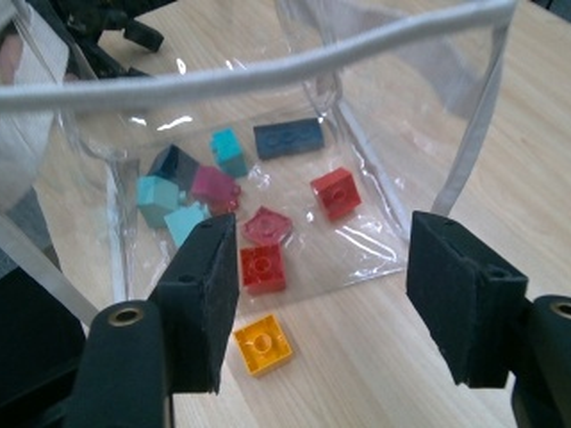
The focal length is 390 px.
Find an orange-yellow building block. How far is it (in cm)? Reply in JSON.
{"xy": [259, 337], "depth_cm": 26.8}
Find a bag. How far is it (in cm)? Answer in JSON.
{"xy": [336, 88], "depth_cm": 41.1}
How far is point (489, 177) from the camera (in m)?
0.347
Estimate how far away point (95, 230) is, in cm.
34.2
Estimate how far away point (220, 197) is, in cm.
32.5
